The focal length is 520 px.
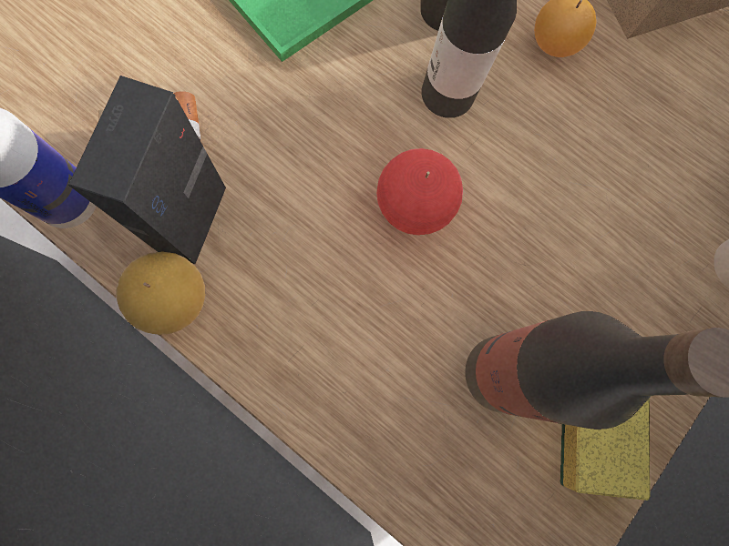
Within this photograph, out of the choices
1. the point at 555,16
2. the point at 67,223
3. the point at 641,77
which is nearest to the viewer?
the point at 67,223

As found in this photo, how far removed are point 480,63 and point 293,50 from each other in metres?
0.215

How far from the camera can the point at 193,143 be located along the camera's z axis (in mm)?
426

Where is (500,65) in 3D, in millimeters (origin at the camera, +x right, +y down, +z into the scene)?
(155, -237, 594)

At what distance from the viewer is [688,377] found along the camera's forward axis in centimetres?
22.8

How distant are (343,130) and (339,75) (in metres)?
0.067

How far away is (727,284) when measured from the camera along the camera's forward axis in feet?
1.800

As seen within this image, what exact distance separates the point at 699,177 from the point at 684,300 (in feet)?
0.468

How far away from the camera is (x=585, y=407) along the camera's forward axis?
31.3 cm

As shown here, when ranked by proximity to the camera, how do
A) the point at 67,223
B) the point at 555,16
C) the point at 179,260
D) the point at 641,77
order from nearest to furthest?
the point at 179,260
the point at 67,223
the point at 555,16
the point at 641,77

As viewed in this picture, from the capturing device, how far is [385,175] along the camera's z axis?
0.494m

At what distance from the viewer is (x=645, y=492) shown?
47.1cm

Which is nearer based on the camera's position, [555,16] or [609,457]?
[609,457]

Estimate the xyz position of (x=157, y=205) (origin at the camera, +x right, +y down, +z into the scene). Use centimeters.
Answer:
(-15.8, -5.2, 39.7)

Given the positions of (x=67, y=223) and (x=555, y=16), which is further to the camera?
(x=555, y=16)

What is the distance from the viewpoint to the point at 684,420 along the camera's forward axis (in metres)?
0.522

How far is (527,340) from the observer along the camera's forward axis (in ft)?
1.211

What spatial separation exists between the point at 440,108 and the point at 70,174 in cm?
37.1

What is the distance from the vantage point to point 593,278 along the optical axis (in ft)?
1.796

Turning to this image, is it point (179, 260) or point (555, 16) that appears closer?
point (179, 260)

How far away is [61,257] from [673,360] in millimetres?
1551

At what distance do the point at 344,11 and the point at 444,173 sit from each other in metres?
0.242

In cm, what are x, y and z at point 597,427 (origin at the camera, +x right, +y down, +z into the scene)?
(14.6, 9.7, 32.8)
